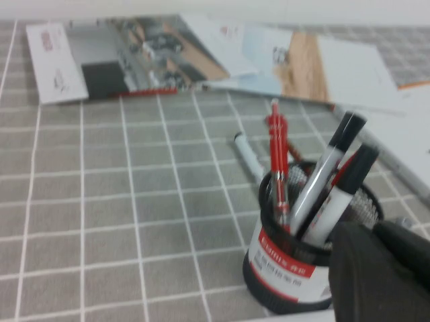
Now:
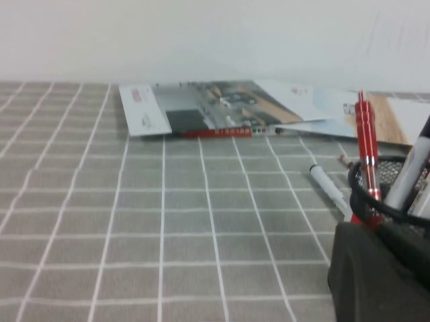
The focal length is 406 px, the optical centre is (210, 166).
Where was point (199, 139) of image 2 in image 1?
[120, 100]
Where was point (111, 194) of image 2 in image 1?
[25, 183]
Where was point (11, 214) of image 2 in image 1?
out of view
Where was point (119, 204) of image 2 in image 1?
[34, 195]
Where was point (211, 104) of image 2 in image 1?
[133, 53]
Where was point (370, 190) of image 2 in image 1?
[279, 203]
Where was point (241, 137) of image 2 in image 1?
[166, 94]
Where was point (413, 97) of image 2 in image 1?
[343, 33]
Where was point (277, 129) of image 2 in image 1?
[203, 86]
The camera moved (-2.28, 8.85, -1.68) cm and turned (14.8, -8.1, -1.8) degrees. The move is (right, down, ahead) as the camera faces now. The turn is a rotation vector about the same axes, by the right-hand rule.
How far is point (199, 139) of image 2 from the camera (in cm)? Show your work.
Same point in image 1: (120, 100)
Lens distortion: small
With the camera's turn undone = (120, 100) rotated by (-14.8, 8.1, 1.8) degrees = (180, 204)
Parallax in y = 204 - 139 = 65 px
Pixels from centre = 204 - 166 = 38 px
Depth = (focal length * move down - pixels from centre * move ahead) / parallax = (406 * 8.85 - 38 * (-1.68)) / 65 = (3593.1 - (-63.84)) / 65 = 3656.94 / 65 = 56.3 cm
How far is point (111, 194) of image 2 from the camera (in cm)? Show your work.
Same point in image 1: (25, 183)
Lens distortion: small
With the camera's turn undone = (25, 183) rotated by (-14.8, 8.1, 1.8) degrees = (83, 283)
Parallax in y = 283 - 194 = 89 px
Pixels from centre = 283 - 166 = 117 px
Depth = (focal length * move down - pixels from centre * move ahead) / parallax = (406 * 8.85 - 117 * (-1.68)) / 89 = (3593.1 - (-196.56)) / 89 = 3789.66 / 89 = 42.6 cm
